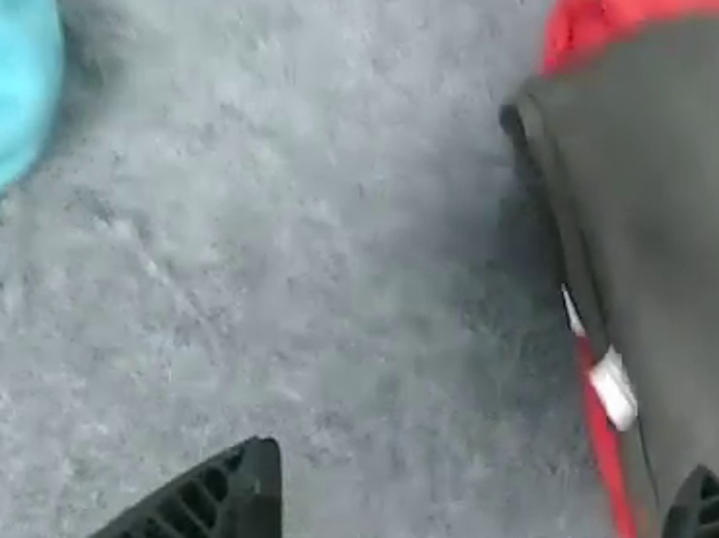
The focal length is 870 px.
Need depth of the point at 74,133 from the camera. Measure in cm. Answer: about 23.7 cm
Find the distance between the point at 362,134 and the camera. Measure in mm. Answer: about 254 mm
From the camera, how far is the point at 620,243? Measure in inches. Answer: about 8.6 in
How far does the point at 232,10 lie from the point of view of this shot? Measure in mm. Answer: about 246 mm
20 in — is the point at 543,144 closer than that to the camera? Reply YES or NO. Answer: YES
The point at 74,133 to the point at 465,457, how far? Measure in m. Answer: about 0.145 m
